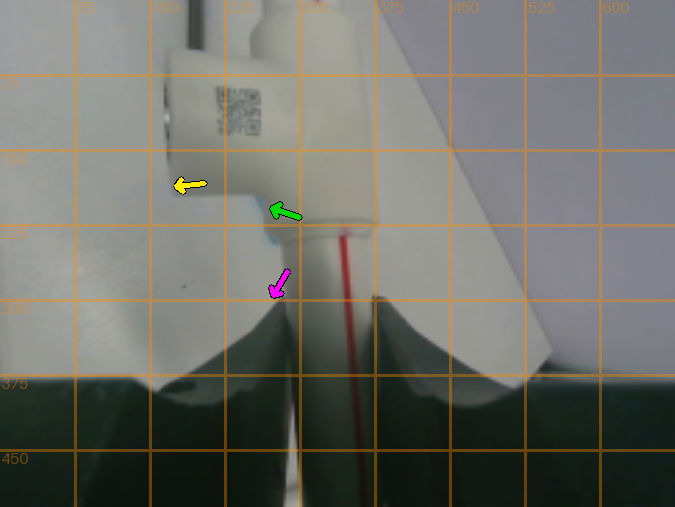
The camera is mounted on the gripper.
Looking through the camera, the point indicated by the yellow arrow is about 10 cm away.
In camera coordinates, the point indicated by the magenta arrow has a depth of 51 cm.
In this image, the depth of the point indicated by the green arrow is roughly 11 cm.
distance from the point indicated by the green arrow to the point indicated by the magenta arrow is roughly 41 cm
